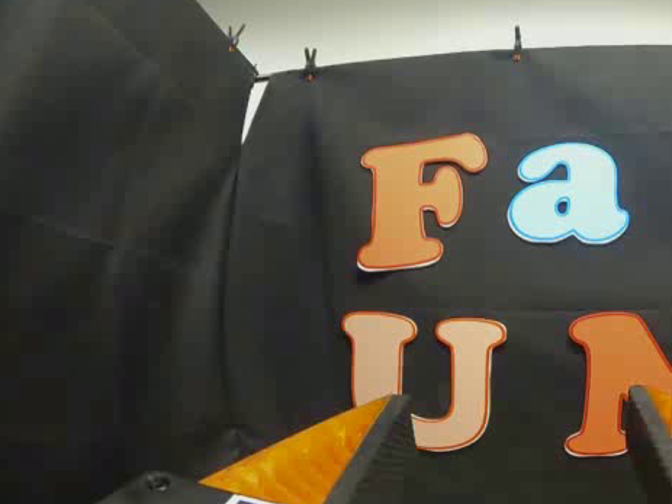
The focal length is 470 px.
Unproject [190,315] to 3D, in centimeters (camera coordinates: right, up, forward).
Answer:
(-29.1, -14.4, 87.4)

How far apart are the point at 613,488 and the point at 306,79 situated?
1187mm

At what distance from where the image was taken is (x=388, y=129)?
3.009ft

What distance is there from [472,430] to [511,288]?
0.28 m

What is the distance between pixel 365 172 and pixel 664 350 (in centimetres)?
65.6

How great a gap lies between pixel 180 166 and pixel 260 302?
340 millimetres

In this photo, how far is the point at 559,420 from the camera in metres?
0.64

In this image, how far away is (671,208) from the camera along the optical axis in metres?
0.59

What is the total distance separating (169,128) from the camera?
86.0cm

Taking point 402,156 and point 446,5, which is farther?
point 446,5

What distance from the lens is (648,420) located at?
0.353 feet

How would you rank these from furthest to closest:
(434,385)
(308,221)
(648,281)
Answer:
(308,221)
(434,385)
(648,281)

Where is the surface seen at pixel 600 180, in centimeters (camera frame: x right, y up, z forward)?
(43.3, 12.9, 66.7)

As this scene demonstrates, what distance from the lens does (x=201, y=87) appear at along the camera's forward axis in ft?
3.11

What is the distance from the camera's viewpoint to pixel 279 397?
886 millimetres

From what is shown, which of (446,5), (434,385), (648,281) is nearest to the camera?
(648,281)

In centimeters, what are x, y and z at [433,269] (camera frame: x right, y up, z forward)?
(16.5, -3.5, 78.5)

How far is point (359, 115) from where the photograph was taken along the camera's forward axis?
3.170 feet

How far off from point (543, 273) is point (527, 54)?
53.6cm

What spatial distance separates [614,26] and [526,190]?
142.7 centimetres

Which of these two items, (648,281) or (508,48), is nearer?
(648,281)

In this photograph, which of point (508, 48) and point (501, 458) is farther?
point (508, 48)

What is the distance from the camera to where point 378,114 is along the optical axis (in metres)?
0.94
